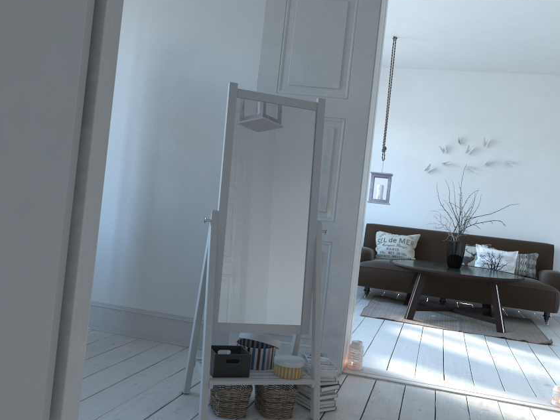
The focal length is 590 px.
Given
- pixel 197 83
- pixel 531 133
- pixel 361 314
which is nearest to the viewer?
pixel 197 83

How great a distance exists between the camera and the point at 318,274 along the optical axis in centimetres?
279

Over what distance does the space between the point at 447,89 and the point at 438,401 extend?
4911 millimetres

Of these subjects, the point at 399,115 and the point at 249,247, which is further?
the point at 399,115

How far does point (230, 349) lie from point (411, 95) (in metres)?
5.35

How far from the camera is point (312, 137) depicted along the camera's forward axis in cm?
285

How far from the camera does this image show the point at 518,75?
6.98 metres

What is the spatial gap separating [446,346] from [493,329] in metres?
1.18

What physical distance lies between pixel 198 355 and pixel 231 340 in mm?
243

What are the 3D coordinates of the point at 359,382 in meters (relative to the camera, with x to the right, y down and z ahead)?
(0.45, 0.98, 3.34)

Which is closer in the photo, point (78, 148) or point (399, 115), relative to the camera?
point (78, 148)

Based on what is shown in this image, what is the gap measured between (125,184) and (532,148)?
199 inches

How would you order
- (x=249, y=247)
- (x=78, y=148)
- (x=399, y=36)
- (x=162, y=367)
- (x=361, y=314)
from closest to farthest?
(x=78, y=148)
(x=249, y=247)
(x=162, y=367)
(x=361, y=314)
(x=399, y=36)

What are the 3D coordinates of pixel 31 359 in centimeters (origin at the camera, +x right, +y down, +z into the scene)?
(-31, 18, 73)

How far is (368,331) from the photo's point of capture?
4.80 m

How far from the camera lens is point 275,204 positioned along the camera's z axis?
277cm

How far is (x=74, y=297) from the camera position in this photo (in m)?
0.81

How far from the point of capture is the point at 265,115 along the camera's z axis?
277 centimetres

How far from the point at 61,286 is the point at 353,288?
116 inches

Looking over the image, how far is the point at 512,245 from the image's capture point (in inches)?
265

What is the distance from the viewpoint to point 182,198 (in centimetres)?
378

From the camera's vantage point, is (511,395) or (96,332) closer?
(511,395)

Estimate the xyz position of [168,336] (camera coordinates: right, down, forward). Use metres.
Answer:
(-0.71, 0.80, 3.77)
